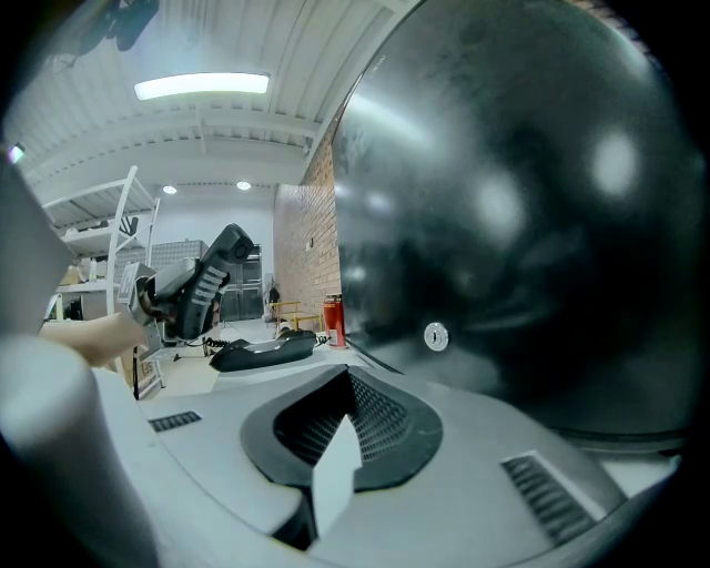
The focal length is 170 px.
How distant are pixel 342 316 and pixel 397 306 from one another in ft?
0.615

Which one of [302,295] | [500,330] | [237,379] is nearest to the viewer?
[500,330]

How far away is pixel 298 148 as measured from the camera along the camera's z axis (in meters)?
1.879

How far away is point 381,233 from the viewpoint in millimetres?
175

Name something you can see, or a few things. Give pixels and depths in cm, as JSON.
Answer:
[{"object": "handset", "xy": [201, 283], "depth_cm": 17.9}]

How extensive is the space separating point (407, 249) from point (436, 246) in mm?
31

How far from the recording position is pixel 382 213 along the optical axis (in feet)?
0.560

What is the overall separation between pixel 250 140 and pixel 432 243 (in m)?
2.714

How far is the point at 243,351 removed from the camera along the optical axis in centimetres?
23.1

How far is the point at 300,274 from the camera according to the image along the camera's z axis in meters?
2.280

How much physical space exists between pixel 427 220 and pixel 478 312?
0.249 feet

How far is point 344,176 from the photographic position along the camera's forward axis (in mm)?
256

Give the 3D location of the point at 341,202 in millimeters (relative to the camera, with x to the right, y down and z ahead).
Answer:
(-17, -142, 279)

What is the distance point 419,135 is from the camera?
109mm

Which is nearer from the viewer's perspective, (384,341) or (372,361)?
(384,341)

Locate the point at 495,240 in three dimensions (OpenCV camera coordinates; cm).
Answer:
(8.0, -2.4, 7.4)

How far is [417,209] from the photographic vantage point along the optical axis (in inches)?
4.93

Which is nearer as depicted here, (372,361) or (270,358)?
(372,361)
